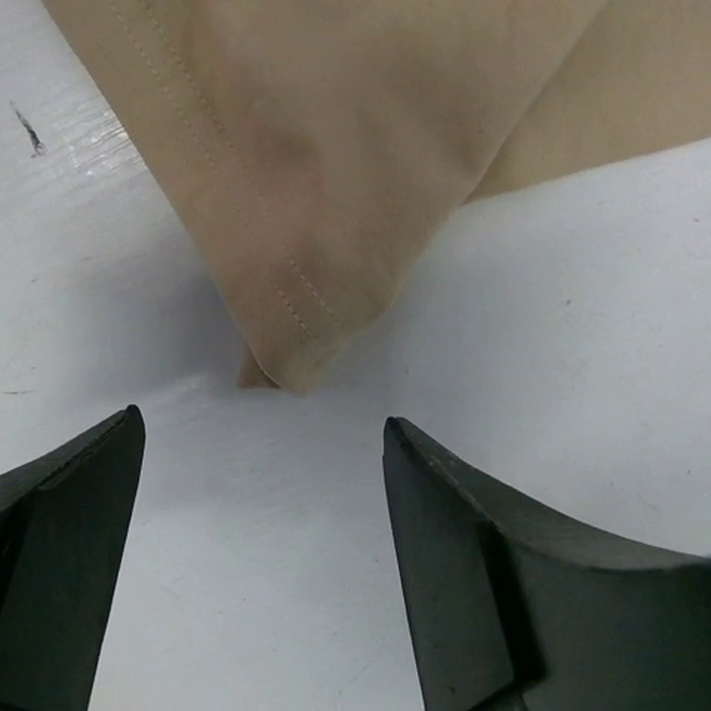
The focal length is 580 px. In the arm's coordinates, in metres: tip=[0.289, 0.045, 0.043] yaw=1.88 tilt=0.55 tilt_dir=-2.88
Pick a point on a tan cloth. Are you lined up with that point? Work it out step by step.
Tan cloth: pixel (311, 134)
Spot straight below the gripper: (264, 379)
Gap right in the image ~ 0.013 m
Gap up in the image ~ 0.073 m
Image right, in the arm's axes = (cos(yaw), sin(yaw)) = (cos(1.88), sin(1.88)) = (-0.304, 0.953)
Image up, in the arm's axes = (-sin(yaw), cos(yaw)) = (-0.953, -0.304)
Move = gap right * image right + gap up * image up = 0.013 * (-0.304, 0.953) + 0.073 * (-0.953, -0.304) = (-0.074, -0.010) m
New position = tip + move = (0.289, 0.045) + (-0.074, -0.010) = (0.215, 0.035) m
Length of the move = sqrt((-0.074)**2 + (-0.010)**2) = 0.075 m
Lined up (within 0.02 m)? 0.075 >= 0.02, so no
